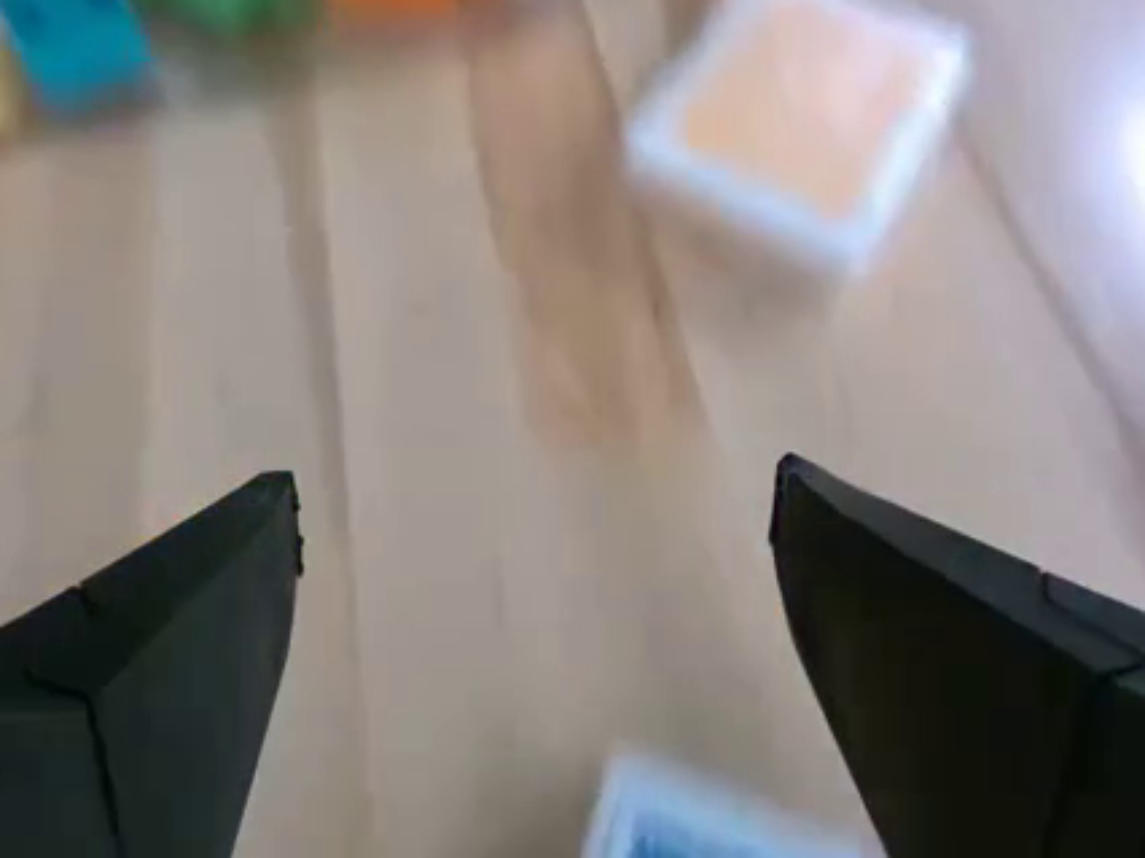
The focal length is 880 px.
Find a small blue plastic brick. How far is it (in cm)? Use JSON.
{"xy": [81, 49], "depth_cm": 23.4}
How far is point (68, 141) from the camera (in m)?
0.25
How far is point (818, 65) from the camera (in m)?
0.24
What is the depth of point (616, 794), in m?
0.16
